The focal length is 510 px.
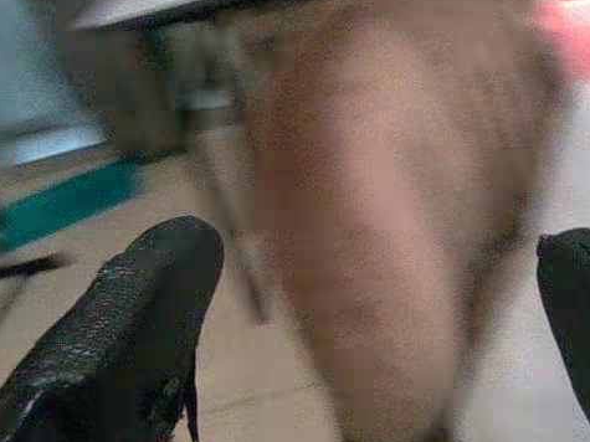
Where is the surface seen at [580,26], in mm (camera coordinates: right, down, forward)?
(293, -200, 490)

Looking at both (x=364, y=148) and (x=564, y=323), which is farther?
(x=364, y=148)

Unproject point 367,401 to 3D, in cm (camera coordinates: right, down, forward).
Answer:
(6.0, 14.9, 41.7)

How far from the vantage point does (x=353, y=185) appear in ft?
1.46

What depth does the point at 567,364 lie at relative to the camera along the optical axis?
0.291 ft

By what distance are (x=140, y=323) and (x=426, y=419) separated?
407 mm

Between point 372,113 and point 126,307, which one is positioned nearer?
point 126,307

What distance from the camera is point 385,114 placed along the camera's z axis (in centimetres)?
49.5

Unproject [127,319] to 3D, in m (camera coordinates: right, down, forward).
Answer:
(-0.022, 0.013, 0.068)

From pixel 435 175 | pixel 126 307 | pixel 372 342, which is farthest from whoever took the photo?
pixel 435 175

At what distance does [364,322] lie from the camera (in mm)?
418

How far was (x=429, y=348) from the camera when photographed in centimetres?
42.1

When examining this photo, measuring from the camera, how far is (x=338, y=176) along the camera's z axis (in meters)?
0.44

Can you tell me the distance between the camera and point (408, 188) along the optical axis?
0.49 meters

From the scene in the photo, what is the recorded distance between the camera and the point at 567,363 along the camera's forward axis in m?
0.09

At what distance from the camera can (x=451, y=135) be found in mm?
542

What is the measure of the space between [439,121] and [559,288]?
47.5 cm

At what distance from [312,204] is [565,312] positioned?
351 millimetres

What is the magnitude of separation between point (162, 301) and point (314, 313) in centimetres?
35.3

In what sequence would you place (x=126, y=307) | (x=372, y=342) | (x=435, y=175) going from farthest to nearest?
(x=435, y=175) > (x=372, y=342) > (x=126, y=307)

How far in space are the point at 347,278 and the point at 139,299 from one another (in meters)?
0.36

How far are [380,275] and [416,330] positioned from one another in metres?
0.06

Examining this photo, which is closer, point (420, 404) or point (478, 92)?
point (420, 404)
